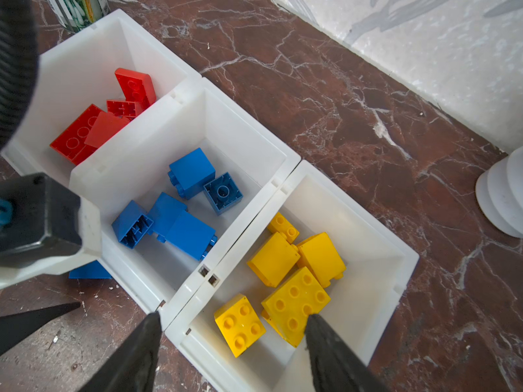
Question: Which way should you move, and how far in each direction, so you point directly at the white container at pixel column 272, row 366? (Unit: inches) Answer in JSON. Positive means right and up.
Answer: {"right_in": 1.7, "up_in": -5.7}

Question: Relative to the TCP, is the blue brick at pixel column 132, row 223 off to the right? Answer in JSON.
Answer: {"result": false}

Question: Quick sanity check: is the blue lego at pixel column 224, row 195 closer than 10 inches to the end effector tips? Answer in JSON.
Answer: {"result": true}

